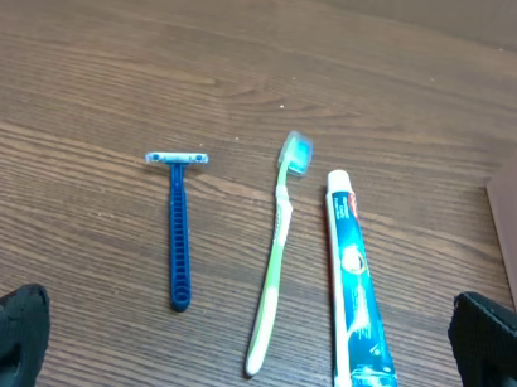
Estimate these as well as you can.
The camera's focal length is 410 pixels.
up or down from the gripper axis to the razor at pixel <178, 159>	down
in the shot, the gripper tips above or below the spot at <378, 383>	above
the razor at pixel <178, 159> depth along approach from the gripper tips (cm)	19.2
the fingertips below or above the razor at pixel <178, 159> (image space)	below
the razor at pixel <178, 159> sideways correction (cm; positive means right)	-5.3
